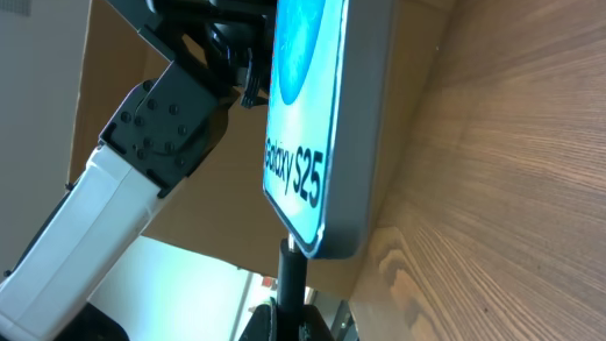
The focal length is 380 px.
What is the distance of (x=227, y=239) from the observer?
2.802 ft

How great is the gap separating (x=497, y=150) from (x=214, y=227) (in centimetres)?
59.7

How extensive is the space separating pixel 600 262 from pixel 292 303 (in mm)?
308

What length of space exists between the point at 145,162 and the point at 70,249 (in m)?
0.090

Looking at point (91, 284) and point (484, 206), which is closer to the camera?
point (91, 284)

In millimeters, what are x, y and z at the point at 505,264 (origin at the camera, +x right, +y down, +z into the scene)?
(211, 98, 395)

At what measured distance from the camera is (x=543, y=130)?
40.0 centimetres

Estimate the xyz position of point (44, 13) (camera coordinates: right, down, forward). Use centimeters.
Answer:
(-155.2, -94.5, 222.6)

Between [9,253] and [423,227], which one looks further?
[9,253]

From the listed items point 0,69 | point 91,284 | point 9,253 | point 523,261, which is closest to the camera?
point 91,284

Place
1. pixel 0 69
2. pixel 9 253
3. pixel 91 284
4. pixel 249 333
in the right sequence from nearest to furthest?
pixel 249 333 < pixel 91 284 < pixel 0 69 < pixel 9 253

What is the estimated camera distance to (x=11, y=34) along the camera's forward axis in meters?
2.227

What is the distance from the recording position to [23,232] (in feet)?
8.076

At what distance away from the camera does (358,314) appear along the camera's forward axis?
812 millimetres

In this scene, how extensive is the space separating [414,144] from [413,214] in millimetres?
172

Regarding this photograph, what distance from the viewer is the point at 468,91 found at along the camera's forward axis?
23.85 inches

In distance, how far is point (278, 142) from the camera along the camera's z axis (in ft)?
0.306

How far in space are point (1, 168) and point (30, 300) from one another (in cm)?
273.7

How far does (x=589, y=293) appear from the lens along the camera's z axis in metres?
0.292

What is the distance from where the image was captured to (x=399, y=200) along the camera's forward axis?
770 millimetres

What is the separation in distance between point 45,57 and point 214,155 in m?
2.118

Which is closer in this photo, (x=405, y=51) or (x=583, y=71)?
(x=583, y=71)

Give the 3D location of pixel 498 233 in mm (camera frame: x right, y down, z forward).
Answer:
(218, 70, 424)
